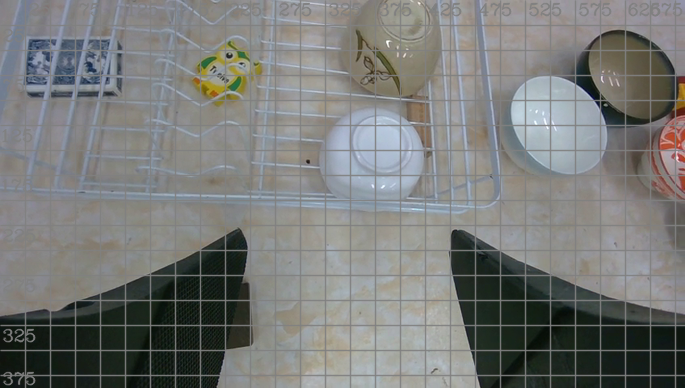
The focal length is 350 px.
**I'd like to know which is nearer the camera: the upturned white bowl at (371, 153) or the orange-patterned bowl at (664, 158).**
The upturned white bowl sits closer.

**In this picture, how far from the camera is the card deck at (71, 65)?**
I'd say 369 millimetres.

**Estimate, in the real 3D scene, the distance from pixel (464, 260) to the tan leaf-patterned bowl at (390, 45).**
Just about 287 millimetres.

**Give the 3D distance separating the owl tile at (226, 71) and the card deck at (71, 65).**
It's about 160 millimetres.

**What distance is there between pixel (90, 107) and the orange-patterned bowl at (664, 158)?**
They're about 655 millimetres apart.

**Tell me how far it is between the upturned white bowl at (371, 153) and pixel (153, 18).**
The distance is about 321 millimetres.

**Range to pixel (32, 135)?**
Maybe 363 millimetres.

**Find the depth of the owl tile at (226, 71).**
It's about 393 millimetres away.

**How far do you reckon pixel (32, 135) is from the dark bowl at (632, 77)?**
~715 millimetres

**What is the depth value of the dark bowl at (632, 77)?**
Looks like 451 millimetres.

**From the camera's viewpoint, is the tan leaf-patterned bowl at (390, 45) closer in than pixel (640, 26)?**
Yep

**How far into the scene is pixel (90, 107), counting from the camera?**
Roughly 378 millimetres from the viewpoint.

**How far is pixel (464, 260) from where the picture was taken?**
About 130 millimetres from the camera.

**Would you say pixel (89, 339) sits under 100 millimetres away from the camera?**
Yep

